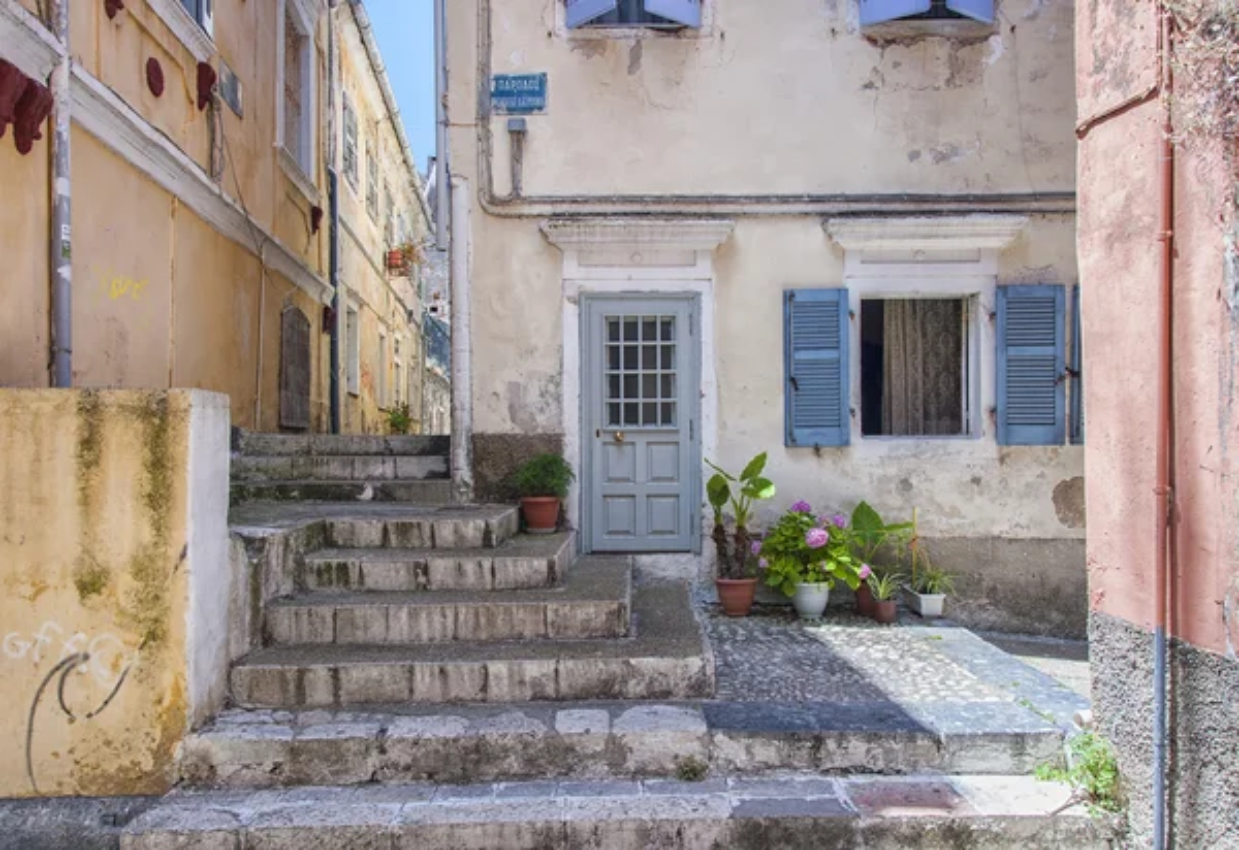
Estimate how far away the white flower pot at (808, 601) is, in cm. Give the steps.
Opposite edges: (791, 599), (828, 599)
True span ~ 28.7 cm
Span in pixels = 828 - 791 = 37 px
Focal length ~ 860 px
Distance = focal length * true span / span in pixels = 860 * 28.7 / 37 = 667.1 cm
